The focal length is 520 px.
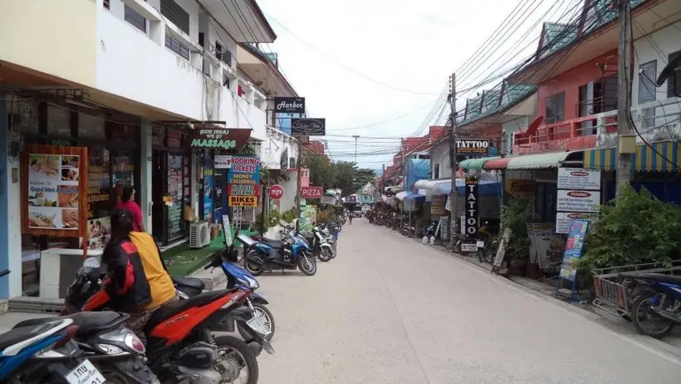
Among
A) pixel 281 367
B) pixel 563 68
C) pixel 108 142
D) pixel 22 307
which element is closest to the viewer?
pixel 281 367

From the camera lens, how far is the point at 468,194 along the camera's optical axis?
2002cm

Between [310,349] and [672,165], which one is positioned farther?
[672,165]

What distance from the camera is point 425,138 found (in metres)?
51.9

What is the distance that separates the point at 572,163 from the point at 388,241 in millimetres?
16472

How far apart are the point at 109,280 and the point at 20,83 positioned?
11.2ft

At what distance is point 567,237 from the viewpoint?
11.1 m

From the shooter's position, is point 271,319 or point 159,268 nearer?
point 159,268

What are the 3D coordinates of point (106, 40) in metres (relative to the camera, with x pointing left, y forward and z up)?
(3.09, 6.84, 2.00)

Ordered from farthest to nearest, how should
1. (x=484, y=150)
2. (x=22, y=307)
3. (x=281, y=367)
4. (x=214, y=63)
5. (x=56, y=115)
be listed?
1. (x=484, y=150)
2. (x=214, y=63)
3. (x=56, y=115)
4. (x=22, y=307)
5. (x=281, y=367)

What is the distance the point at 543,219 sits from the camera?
54.5ft

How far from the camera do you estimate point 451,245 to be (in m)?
22.7

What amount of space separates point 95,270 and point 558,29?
62.5 ft

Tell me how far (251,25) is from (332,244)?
7395 millimetres

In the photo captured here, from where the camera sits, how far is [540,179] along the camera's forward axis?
16.1 meters

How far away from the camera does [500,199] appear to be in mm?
18438

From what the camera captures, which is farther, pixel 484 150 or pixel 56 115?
pixel 484 150

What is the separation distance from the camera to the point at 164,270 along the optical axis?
454 cm

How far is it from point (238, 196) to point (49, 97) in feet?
21.4

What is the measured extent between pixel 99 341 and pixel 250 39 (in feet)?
53.1

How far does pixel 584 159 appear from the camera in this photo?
11.0 metres

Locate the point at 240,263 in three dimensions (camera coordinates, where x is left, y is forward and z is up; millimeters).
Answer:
(2499, 12945, -1781)

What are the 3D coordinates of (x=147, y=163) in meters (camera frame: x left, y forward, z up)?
(4.23, 11.32, 0.63)
